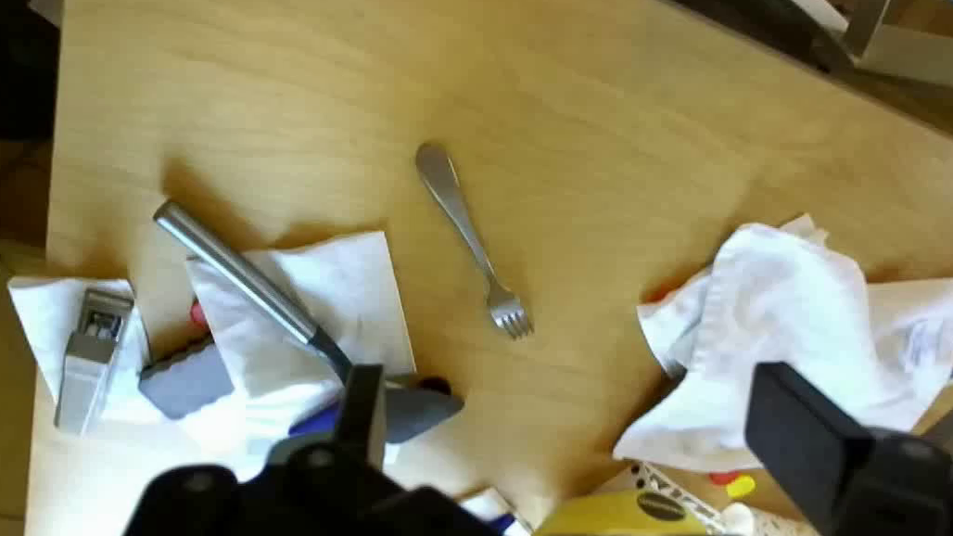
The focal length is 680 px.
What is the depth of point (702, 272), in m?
0.594
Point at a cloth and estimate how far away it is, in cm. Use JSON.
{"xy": [782, 301], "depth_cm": 60.5}
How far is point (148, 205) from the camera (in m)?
0.519
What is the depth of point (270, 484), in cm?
11.5
